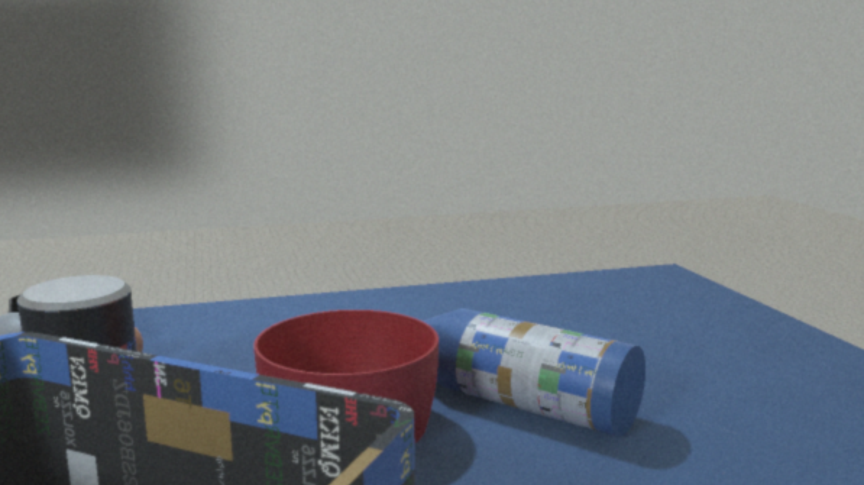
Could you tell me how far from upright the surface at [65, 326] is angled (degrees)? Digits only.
0
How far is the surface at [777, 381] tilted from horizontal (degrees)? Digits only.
0
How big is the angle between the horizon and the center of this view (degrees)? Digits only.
14
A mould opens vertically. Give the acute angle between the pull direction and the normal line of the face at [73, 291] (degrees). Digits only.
0
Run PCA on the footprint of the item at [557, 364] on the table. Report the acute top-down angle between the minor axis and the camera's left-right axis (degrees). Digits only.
55
